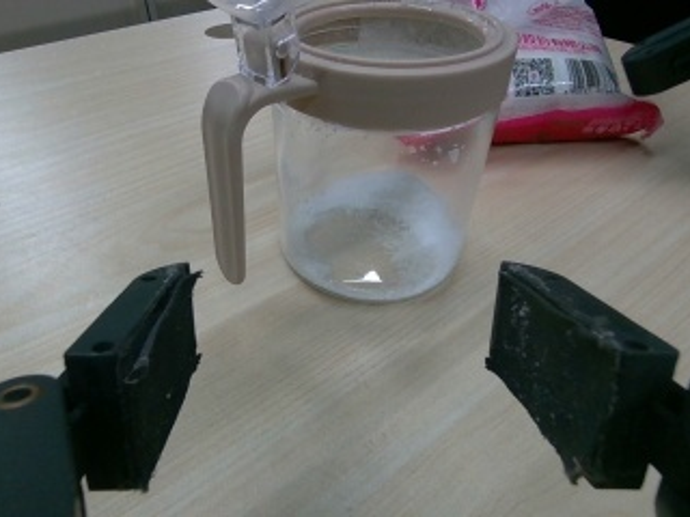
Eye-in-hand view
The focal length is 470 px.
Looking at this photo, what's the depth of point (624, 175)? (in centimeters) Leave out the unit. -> 25.9
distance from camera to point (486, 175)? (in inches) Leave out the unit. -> 10.1
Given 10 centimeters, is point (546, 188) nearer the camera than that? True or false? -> false
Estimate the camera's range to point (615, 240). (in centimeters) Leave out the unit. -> 21.6
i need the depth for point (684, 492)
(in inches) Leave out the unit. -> 2.6
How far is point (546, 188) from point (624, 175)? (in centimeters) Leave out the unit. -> 4.6
